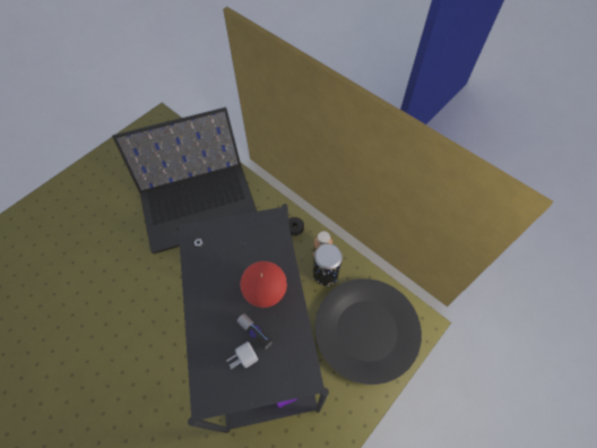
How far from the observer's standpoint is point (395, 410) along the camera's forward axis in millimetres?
1452

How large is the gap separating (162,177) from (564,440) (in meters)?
1.62

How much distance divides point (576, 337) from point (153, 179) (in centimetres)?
166.9

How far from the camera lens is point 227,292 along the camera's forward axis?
0.69m

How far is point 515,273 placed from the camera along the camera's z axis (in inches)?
67.33

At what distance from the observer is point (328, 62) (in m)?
2.36

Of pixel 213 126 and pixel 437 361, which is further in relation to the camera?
pixel 437 361

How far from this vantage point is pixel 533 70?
232.0 cm

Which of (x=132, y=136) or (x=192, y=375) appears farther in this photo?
(x=132, y=136)

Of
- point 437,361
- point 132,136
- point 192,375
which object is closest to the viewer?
point 192,375

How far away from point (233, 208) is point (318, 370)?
0.62m

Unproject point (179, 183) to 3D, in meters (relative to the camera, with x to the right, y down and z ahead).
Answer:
(-0.348, -0.116, 1.183)

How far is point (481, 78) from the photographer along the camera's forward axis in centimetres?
229.1

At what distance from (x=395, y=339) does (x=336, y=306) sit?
0.16m

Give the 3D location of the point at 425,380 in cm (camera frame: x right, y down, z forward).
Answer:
(47.8, 58.9, 150.1)

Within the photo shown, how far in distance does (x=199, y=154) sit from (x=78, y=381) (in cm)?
64.3

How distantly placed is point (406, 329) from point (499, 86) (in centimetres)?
185.8

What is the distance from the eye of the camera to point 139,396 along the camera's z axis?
35.86 inches

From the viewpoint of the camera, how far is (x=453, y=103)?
2198 mm

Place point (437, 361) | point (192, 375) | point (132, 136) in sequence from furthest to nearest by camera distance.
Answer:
1. point (437, 361)
2. point (132, 136)
3. point (192, 375)

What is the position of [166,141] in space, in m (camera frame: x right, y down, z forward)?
(-0.356, -0.221, 1.099)

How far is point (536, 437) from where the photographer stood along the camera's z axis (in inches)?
55.29
